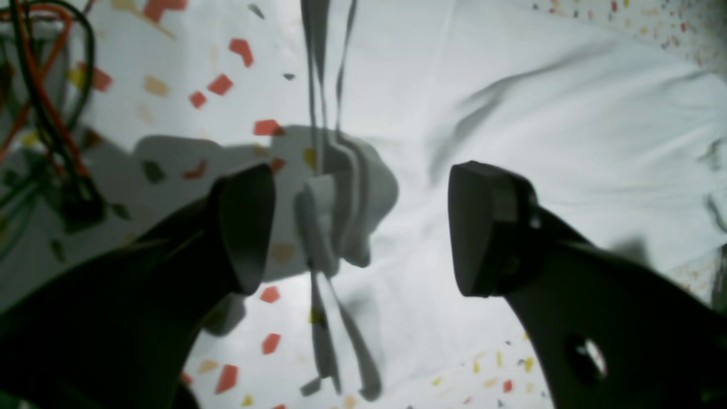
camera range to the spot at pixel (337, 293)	0.174 m
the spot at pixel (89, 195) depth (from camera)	0.125 m
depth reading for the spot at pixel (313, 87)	0.161 m
